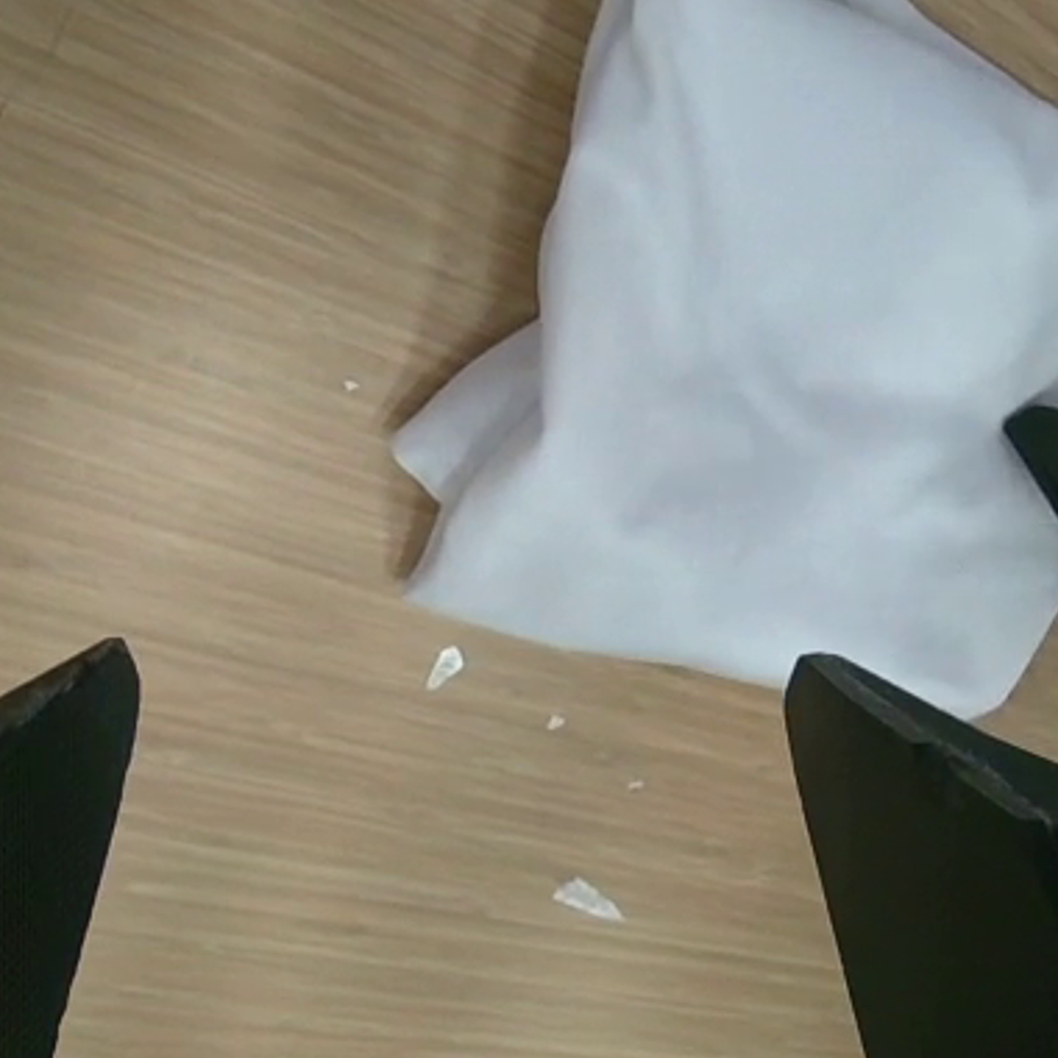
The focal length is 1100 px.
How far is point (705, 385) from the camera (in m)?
0.289
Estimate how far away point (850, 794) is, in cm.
12.5
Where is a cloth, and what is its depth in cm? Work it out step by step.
Location: (831, 246)
Opposite edges: (680, 665), (970, 50)
Size in pixels = √((970 − 680)² + (665 − 50)²) = 680 px
True size ≈ 18.4 cm
Distance = focal length × true size / size in pixels = 1100 × 18.4 / 680 = 29.8 cm
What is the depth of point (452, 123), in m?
0.275
